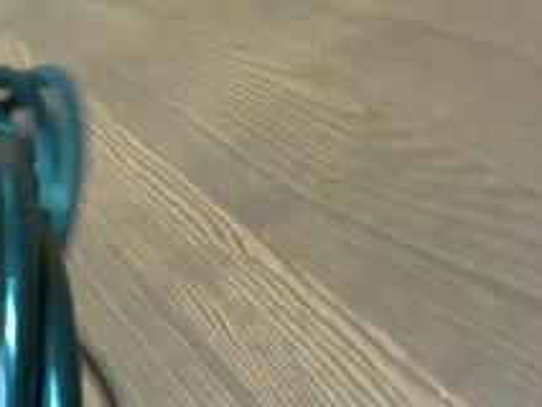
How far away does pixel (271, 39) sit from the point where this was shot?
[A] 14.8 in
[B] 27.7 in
B
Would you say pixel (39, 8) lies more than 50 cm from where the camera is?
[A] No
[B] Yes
B
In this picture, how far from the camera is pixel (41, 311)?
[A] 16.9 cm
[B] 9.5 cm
B
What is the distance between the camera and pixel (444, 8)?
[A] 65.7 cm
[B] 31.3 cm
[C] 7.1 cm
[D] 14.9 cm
A
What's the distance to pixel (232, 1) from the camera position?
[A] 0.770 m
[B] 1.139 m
A
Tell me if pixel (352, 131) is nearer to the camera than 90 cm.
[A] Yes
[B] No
A
